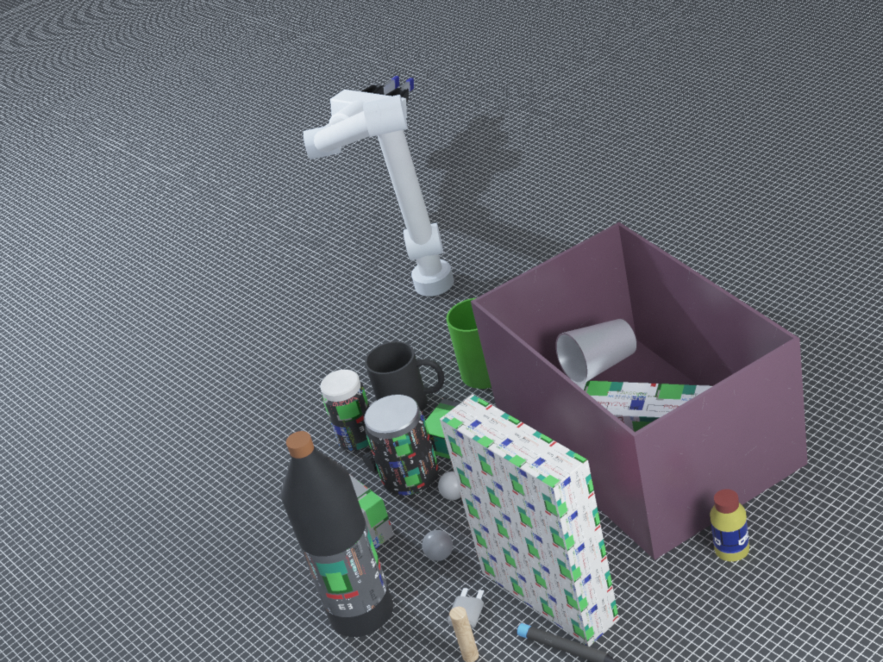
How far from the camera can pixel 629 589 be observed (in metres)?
1.76

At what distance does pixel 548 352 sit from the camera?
205.4 centimetres

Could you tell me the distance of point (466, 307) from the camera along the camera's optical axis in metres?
2.13

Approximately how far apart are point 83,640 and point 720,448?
0.90m

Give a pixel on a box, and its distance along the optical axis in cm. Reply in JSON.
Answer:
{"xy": [532, 517], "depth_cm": 161.5}

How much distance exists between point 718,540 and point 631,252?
1.546 feet

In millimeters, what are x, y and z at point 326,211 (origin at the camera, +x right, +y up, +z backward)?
(-220, 228, -2633)

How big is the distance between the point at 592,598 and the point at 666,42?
1555 millimetres

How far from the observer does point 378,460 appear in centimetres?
194.5

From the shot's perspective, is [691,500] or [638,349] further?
[638,349]

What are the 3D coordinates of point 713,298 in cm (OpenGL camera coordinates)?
(36.8, 4.4, -186.5)

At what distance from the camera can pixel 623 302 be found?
2.08 meters

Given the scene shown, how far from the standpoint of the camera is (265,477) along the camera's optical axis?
81.45 inches

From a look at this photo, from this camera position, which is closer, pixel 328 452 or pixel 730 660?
pixel 730 660

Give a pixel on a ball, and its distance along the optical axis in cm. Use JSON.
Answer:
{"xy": [437, 545], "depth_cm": 183.7}

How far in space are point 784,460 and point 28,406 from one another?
4.138ft

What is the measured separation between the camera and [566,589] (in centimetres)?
165.4

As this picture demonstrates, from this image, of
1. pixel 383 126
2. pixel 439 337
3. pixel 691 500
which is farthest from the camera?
pixel 439 337

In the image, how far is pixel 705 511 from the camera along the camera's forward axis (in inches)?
70.65
